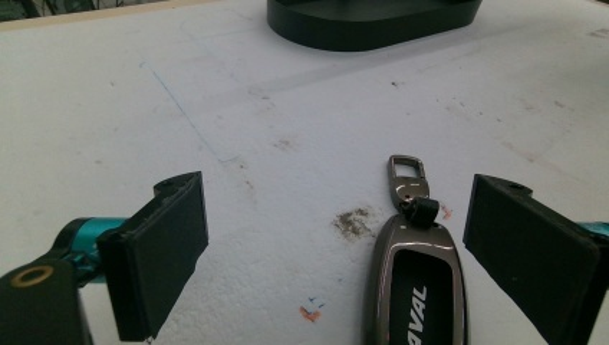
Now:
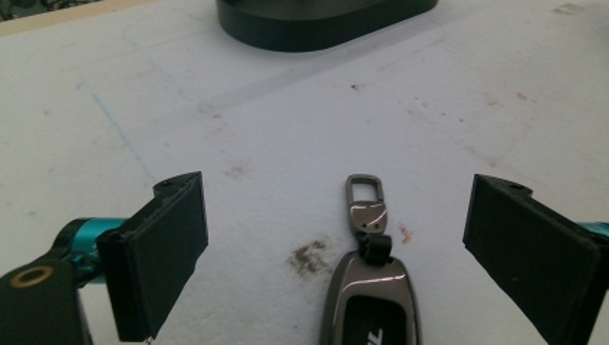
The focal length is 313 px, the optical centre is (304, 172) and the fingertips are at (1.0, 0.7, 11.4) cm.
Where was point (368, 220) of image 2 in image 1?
[411, 193]
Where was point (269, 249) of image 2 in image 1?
[314, 211]
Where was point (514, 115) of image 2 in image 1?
[552, 120]
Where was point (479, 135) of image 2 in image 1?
[516, 134]
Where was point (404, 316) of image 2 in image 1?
[450, 273]
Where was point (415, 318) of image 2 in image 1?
[462, 278]
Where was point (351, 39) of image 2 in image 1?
[391, 44]
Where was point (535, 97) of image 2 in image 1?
[572, 105]
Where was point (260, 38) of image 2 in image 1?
[306, 36]
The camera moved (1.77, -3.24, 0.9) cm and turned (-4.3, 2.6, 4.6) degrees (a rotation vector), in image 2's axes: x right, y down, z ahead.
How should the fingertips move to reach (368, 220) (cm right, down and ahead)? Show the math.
Match in image 1: (411, 193)
Lens distortion: small
With the camera's turn undone = (411, 193) rotated by (4.3, -2.6, -4.6) degrees = (396, 161)
Parallax in y = 161 - 220 = -59 px
Pixels from centre = 161 - 172 = -11 px
Depth = (focal length × move down - pixels from centre × move ahead) / parallax = (313 × (-3.24) - (-11) × 0.9) / (-59) = (-1014.12 - (-9.9)) / (-59) = -1004.22 / (-59) = 17.0 cm
Right of the camera = (x - centre x) × depth / focal length = (368 - 304) × 17.0 / 313 = 3.5 cm
Down from the camera = (y - centre y) × depth / focal length = (220 - 172) × 17.0 / 313 = 2.6 cm
From the fingertips = (right, down, depth) - fingertips = (3.5, 2.6, 17.0) - (1.0, 0.7, 11.4) = (2.5, 1.9, 5.6) cm
Is that point where the fingertips would close? no
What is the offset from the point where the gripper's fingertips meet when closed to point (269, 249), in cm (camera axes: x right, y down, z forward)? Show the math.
Match in image 1: (314, 211)
Lens distortion: small
With the camera's turn undone = (314, 211) rotated by (4.3, -2.6, -4.6) degrees = (302, 187)
Parallax in y = 187 - 249 = -62 px
Pixels from centre = 187 - 172 = 15 px
Depth = (focal length × move down - pixels from centre × move ahead) / parallax = (313 × (-3.24) - 15 × 0.9) / (-62) = (-1014.12 - 13.5) / (-62) = -1027.62 / (-62) = 16.6 cm
Right of the camera = (x - centre x) × depth / focal length = (269 - 304) × 16.6 / 313 = -1.9 cm
Down from the camera = (y - centre y) × depth / focal length = (249 - 172) × 16.6 / 313 = 4.1 cm
From the fingertips = (right, down, depth) - fingertips = (-1.9, 4.1, 16.6) - (1.0, 0.7, 11.4) = (-2.9, 3.4, 5.2) cm
Is that point where the fingertips would close? no
